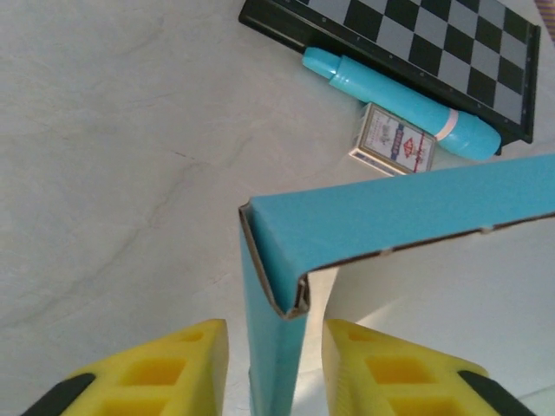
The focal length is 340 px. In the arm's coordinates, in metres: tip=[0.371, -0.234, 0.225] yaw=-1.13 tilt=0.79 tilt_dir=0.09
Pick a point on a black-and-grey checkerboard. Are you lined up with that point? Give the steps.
Black-and-grey checkerboard: at (469, 43)
Going straight down, the gripper lands at: (192, 316)
Gap right in the image: about 0.292 m
Gap up in the image: about 0.300 m
Image right, in the arm's axes = (cos(yaw), sin(yaw)) = (cos(-1.13), sin(-1.13)) = (0.427, -0.904)
Image up, in the arm's axes = (-sin(yaw), cos(yaw)) = (0.904, 0.427)
Move = gap right * image right + gap up * image up = 0.292 * (0.427, -0.904) + 0.300 * (0.904, 0.427) = (0.396, -0.136) m
New position = tip + move = (0.371, -0.234) + (0.396, -0.136) = (0.767, -0.370) m
Length of the move = sqrt(0.396^2 + (-0.136)^2) = 0.419 m
Lined up (within 0.02 m)? 0.419 >= 0.02, so no
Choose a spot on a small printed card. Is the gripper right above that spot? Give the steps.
Small printed card: at (390, 143)
Going straight down, the gripper lands at: (192, 316)
Gap right in the image: about 0.189 m
Gap up in the image: about 0.171 m
Image right, in the arm's axes = (cos(yaw), sin(yaw)) = (cos(-1.13), sin(-1.13)) = (0.427, -0.904)
Image up, in the arm's axes = (-sin(yaw), cos(yaw)) = (0.904, 0.427)
Move = gap right * image right + gap up * image up = 0.189 * (0.427, -0.904) + 0.171 * (0.904, 0.427) = (0.235, -0.098) m
New position = tip + move = (0.371, -0.234) + (0.235, -0.098) = (0.606, -0.332) m
Length of the move = sqrt(0.235^2 + (-0.098)^2) = 0.255 m
Lined up (within 0.02 m)? 0.255 >= 0.02, so no
